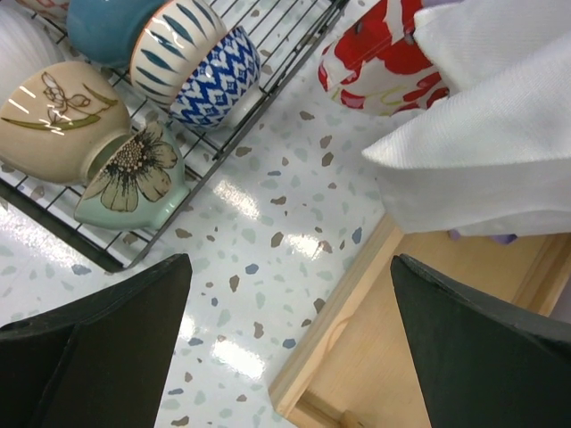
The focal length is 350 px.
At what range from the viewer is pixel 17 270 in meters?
0.37

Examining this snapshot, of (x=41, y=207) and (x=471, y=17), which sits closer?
(x=471, y=17)

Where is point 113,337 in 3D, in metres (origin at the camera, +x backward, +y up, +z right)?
(-0.089, -0.030, -0.046)

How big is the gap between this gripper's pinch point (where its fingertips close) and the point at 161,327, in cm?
5.6

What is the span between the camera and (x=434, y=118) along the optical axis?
0.10 meters

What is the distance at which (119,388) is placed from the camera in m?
0.09

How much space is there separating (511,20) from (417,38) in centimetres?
3.9

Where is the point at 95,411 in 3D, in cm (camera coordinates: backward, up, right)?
(-8.1, -4.5, -4.6)

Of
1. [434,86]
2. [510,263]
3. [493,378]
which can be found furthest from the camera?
[510,263]

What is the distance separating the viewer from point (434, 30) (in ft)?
0.44

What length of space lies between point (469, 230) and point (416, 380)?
0.27 meters

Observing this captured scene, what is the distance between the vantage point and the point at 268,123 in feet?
1.41

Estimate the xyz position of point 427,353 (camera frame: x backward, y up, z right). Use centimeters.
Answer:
(-11.1, -4.3, 4.3)

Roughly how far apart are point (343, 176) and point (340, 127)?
0.06 metres

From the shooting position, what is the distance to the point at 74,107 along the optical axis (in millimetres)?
280

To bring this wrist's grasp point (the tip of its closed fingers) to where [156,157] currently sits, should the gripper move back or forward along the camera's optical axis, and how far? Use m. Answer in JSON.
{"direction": "forward", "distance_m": 0.148}

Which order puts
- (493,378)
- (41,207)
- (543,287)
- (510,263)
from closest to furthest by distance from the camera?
(493,378) → (41,207) → (543,287) → (510,263)

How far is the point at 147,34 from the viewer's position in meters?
0.30

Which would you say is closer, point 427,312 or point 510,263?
point 427,312

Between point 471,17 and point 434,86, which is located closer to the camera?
point 471,17

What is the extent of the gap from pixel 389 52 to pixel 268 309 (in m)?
0.30

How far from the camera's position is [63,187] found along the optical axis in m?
0.38

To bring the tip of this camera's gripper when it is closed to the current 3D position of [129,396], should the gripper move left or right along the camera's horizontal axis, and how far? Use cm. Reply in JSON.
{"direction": "left", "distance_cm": 4.4}

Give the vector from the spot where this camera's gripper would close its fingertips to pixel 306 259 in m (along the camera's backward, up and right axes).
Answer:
(-0.281, -0.032, 0.018)

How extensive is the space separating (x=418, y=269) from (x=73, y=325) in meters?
0.10

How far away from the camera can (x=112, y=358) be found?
8.9cm
